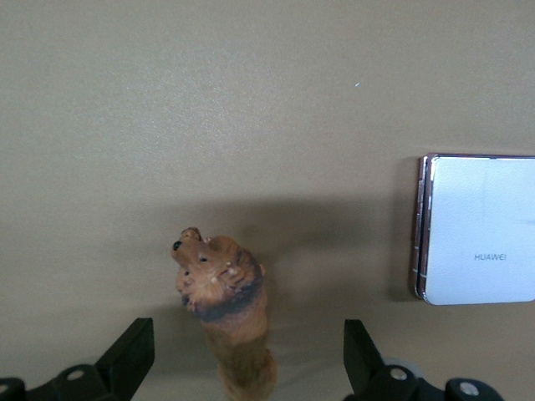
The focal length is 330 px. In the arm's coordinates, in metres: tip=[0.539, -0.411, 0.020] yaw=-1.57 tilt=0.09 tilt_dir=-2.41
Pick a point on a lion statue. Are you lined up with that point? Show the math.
Lion statue: pixel (224, 313)
Where the gripper would land: (249, 326)
Error right in the image ≈ -0.009 m
Error up in the image ≈ 0.026 m
Image right, in the arm's axes = (cos(yaw), sin(yaw)) = (cos(-1.57), sin(-1.57)) = (0.001, -1.000)
Image up, in the arm's axes = (-sin(yaw), cos(yaw)) = (1.000, 0.001)
Move = error right * image right + error up * image up = -0.009 * (0.001, -1.000) + 0.026 * (1.000, 0.001) = (0.026, 0.009) m
New position = tip + move = (0.539, -0.411) + (0.026, 0.009) = (0.565, -0.402) m
Length of the move = sqrt(0.026^2 + 0.009^2) = 0.028 m
Lined up (within 0.02 m)? 0.028 >= 0.02, so no
